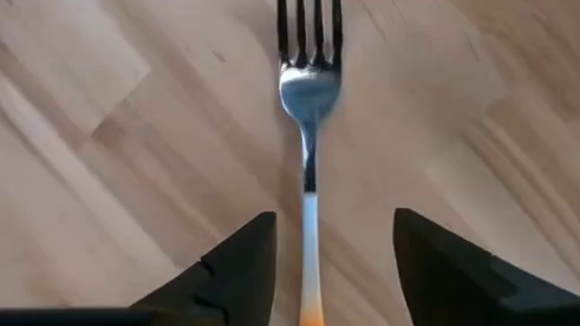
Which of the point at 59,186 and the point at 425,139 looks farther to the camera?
the point at 59,186

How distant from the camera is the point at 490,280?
0.211 ft

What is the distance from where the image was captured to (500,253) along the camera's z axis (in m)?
0.13

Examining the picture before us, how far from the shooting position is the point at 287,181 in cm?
14.0

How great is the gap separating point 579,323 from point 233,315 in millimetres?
47

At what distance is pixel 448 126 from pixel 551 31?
0.04 metres

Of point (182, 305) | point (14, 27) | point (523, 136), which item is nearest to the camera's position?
point (182, 305)

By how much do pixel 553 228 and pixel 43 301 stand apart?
197mm

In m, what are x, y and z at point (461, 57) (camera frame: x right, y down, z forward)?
(0.058, -0.036, 0.128)

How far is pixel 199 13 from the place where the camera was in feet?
0.46

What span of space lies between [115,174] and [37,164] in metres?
0.03

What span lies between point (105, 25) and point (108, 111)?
0.106 feet

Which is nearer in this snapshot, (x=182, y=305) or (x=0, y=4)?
(x=182, y=305)

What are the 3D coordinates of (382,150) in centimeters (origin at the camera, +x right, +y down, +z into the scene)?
(3.3, -0.4, 13.4)

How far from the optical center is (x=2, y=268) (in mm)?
160

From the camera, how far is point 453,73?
0.13m

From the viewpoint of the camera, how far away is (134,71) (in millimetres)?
145

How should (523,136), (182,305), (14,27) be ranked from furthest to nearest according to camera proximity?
(14,27) → (523,136) → (182,305)

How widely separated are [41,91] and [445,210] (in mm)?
159

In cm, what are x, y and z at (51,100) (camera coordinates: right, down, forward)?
(-9.3, -2.4, 15.0)

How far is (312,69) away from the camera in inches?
5.26

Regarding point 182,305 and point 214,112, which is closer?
point 182,305

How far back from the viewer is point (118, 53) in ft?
0.47
